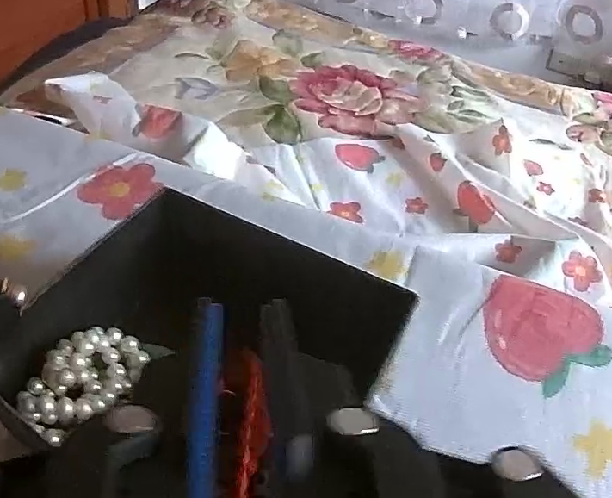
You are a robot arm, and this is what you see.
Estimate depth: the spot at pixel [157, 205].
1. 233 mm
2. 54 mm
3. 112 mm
1.
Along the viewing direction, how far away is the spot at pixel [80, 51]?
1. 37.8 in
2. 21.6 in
1.
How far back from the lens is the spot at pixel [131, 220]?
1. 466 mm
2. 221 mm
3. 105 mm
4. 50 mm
2.
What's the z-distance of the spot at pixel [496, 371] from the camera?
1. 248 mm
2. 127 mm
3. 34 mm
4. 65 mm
1.
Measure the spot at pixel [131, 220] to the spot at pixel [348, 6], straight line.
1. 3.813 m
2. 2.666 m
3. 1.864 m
3.
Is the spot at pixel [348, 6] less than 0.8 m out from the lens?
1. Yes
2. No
2.
